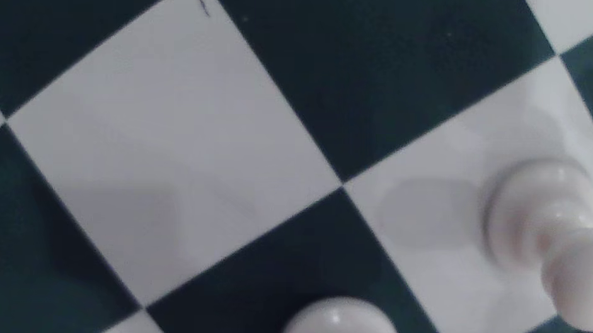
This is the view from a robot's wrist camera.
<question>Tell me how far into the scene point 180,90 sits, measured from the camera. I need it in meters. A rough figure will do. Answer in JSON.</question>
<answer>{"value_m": 0.11}</answer>
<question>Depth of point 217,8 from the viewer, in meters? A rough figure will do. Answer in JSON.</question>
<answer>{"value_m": 0.11}</answer>
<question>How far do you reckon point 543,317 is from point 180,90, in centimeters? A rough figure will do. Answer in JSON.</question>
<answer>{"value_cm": 7}</answer>
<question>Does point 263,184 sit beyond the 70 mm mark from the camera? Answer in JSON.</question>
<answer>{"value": true}</answer>
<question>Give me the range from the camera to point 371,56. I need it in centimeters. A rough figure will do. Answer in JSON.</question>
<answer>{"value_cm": 11}</answer>
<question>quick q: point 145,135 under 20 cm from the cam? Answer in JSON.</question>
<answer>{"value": true}</answer>
